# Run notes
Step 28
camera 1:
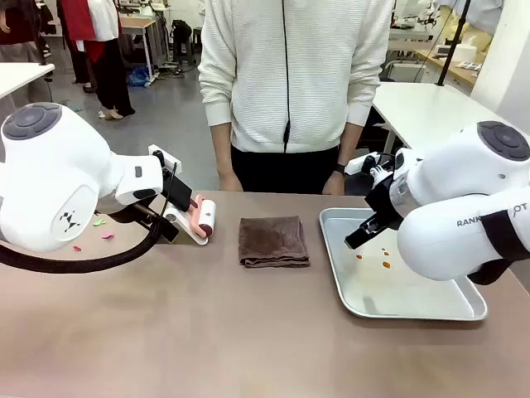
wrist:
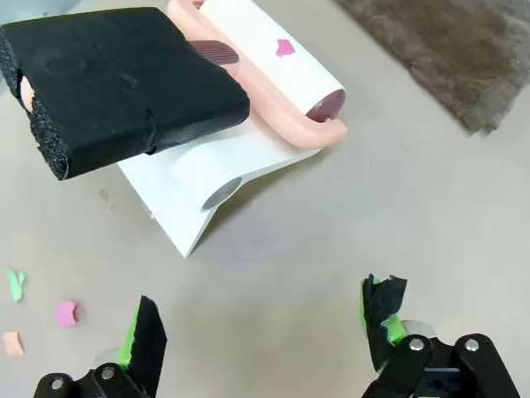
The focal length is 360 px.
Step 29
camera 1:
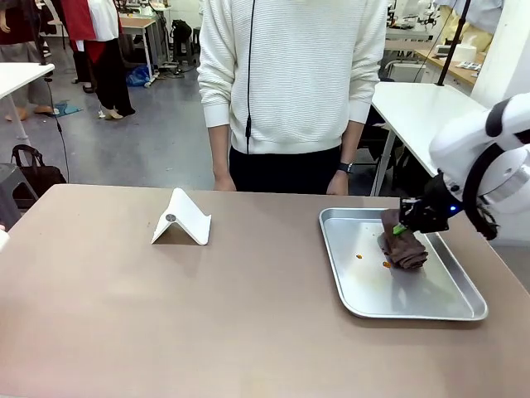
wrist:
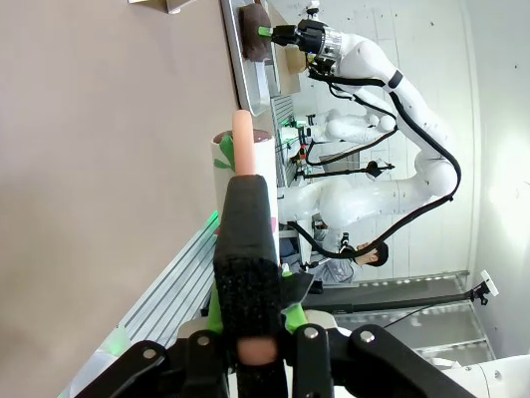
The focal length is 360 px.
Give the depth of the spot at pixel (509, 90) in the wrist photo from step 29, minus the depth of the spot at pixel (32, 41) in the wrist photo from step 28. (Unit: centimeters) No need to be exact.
258 cm
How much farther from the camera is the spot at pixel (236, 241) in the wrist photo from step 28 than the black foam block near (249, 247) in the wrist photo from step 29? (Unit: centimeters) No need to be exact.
14 cm
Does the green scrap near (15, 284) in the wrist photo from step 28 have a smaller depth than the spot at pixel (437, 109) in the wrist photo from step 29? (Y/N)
Y
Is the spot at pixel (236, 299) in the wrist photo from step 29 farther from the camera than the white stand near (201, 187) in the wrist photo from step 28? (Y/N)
N
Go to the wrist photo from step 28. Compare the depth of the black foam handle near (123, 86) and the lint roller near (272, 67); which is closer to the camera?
the black foam handle
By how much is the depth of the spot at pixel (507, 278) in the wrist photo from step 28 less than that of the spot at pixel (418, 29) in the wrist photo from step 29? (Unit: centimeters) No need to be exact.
341 cm
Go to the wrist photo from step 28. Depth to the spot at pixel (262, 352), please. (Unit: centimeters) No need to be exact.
around 23 cm
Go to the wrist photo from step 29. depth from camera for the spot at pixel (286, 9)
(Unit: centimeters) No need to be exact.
around 387 cm
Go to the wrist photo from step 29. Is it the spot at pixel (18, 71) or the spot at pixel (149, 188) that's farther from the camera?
the spot at pixel (149, 188)
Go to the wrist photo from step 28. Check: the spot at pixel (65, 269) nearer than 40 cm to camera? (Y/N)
Y
